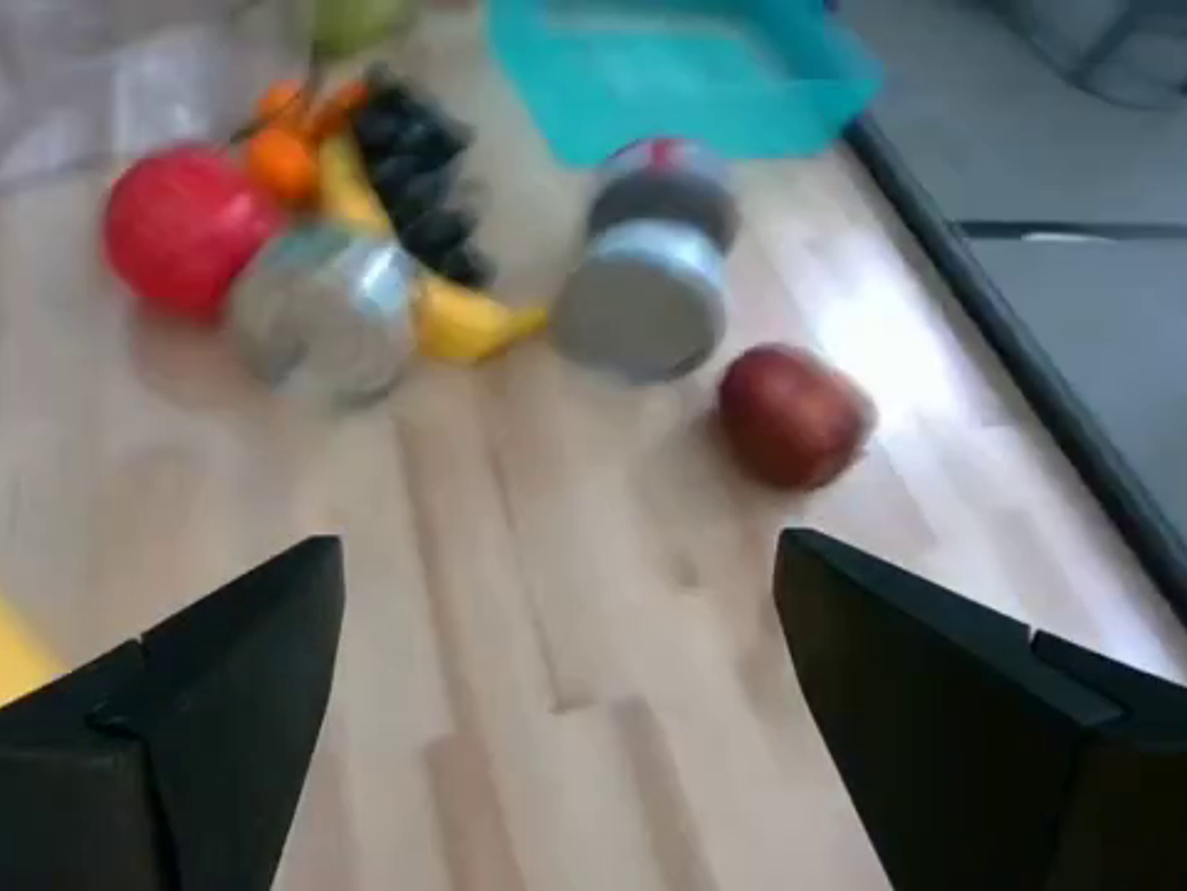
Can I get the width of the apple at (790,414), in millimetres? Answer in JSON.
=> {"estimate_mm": 76}
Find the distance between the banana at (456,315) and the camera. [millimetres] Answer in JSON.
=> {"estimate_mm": 413}
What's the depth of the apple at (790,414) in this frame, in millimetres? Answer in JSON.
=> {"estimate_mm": 383}
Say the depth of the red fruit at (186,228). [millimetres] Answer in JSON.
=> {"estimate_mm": 355}
